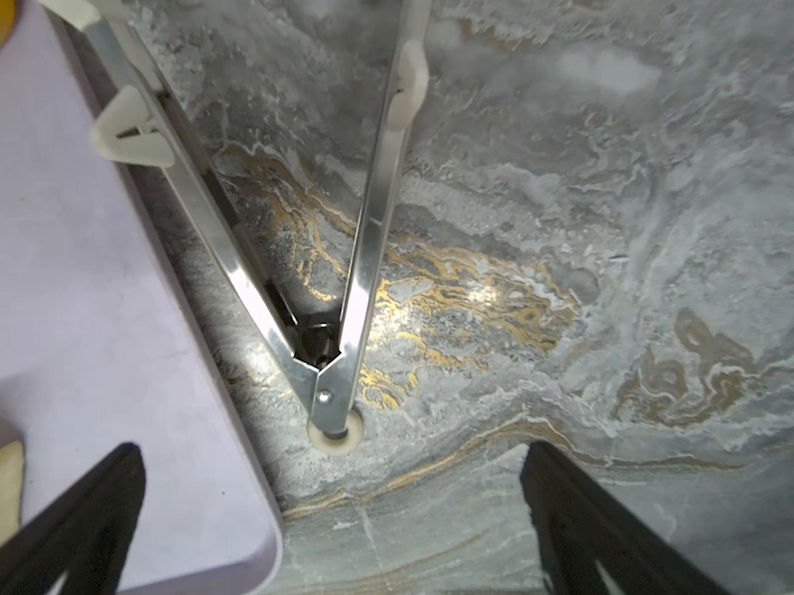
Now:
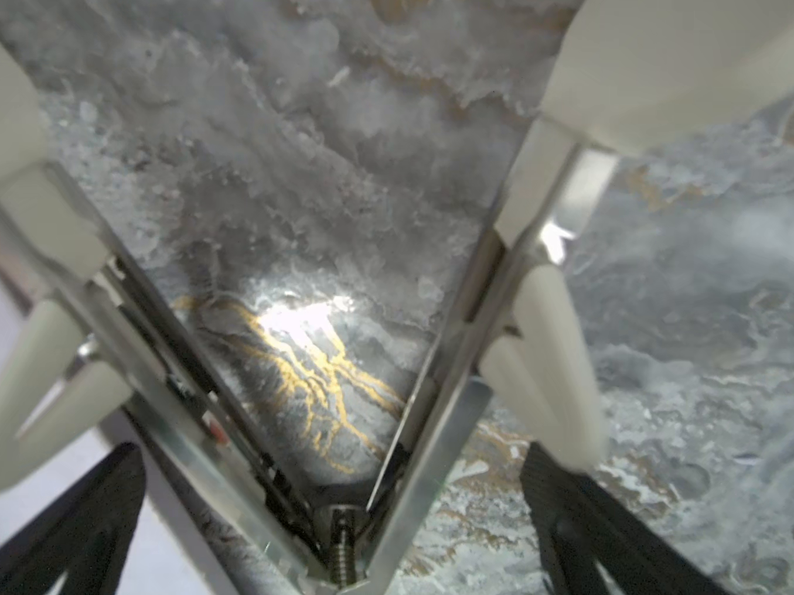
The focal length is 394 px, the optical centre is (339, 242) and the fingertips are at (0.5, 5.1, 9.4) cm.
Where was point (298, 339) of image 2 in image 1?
[282, 176]
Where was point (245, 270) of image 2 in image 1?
[245, 122]
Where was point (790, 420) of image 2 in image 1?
[641, 220]
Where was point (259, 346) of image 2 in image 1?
[255, 185]
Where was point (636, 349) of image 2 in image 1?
[517, 166]
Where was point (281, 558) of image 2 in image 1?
[276, 339]
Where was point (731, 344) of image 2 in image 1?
[581, 156]
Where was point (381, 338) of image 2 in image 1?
[340, 171]
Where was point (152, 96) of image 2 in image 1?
[187, 1]
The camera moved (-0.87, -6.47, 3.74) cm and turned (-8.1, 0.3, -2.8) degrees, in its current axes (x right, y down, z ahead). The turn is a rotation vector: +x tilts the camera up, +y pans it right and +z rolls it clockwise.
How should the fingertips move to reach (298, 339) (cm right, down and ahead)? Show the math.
Match in image 1: (282, 176)
Lens distortion: small
Without the rotation = (282, 176) rotated by (8.1, -0.3, 2.8) degrees = (283, 114)
Parallax in y = 114 − 339 = -225 px
Pixels from centre = 114 − 242 = -128 px
Depth = (focal length × move down − pixels from centre × move ahead) ÷ parallax = (394 × (-6.47) − (-128) × 3.74) ÷ (-225) = (-2549.18 − (-478.72)) ÷ (-225) = -2070.46 ÷ (-225) = 9.2 cm
Right of the camera ≈ -1.0 cm
Down from the camera ≈ 2.1 cm
From the fingertips = (right, down, depth) − fingertips = (-1.0, 2.1, 9.2) − (0.5, 5.1, 9.4) = (-1.5, -3.0, -0.2) cm
Between the fingers? no
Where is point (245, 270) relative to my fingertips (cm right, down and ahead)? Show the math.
Match in image 1: (245, 122)
Lens distortion: small
Without the rotation = (245, 122) rotated by (8.1, -0.3, 2.8) degrees = (245, 53)
Parallax in y = 53 − 270 = -217 px
Pixels from centre = 53 − 242 = -189 px
Depth = (focal length × move down − pixels from centre × move ahead) ÷ parallax = (394 × (-6.47) − (-189) × 3.74) ÷ (-217) = (-2549.18 − (-706.86)) ÷ (-217) = -1842.32 ÷ (-217) = 8.5 cm
Right of the camera = (x − centre x) × depth ÷ focal length = (245 − 339) × 8.5 ÷ 394 = -2.0 cm
Down from the camera = (y − centre y) × depth ÷ focal length = (270 − 242) × 8.5 ÷ 394 = 0.6 cm
From the fingertips = (right, down, depth) − fingertips = (-2.0, 0.6, 8.5) − (0.5, 5.1, 9.4) = (-2.5, -4.5, -0.9) cm
Between the fingers? no
